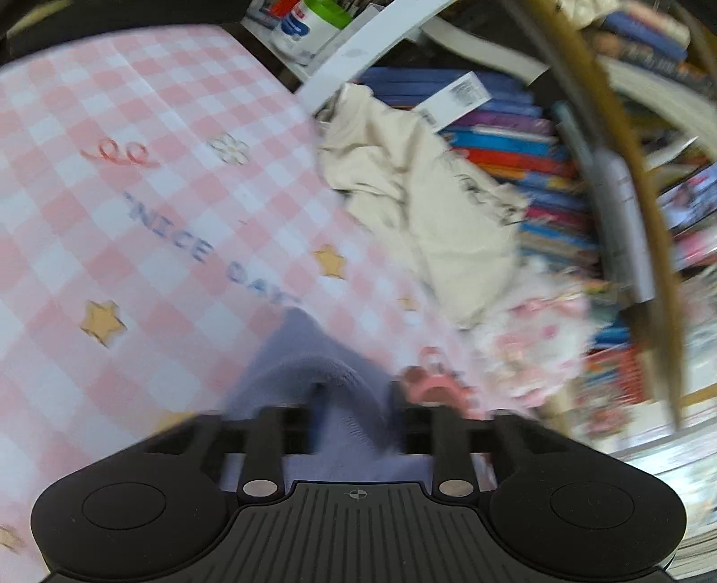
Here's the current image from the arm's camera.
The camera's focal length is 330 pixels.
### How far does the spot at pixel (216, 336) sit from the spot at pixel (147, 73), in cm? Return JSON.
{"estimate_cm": 26.1}

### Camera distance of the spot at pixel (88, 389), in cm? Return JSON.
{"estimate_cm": 13.0}

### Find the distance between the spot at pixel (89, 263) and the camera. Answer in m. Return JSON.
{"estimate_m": 0.148}

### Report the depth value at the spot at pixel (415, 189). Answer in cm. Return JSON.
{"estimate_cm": 36.1}

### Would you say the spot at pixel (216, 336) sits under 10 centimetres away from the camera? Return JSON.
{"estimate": false}

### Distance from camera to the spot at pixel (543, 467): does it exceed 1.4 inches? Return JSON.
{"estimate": true}

